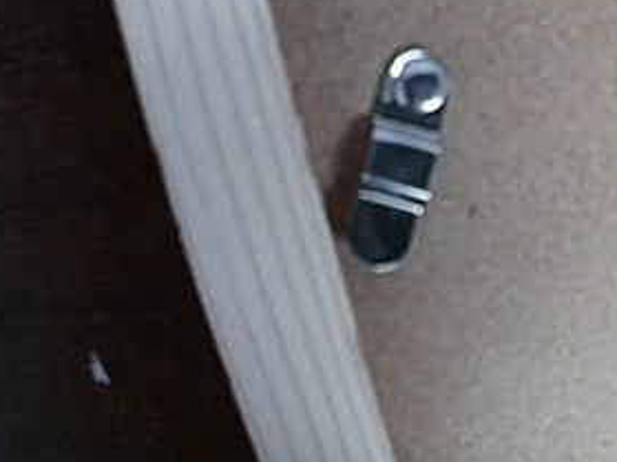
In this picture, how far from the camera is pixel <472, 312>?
0.092m
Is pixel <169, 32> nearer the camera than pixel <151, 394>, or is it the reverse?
Pixel <169, 32>
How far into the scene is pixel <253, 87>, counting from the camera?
0.077m
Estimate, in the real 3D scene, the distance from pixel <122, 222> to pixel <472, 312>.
0.045m
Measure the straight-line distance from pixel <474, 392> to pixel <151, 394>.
0.043m
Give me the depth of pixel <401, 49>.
0.086m
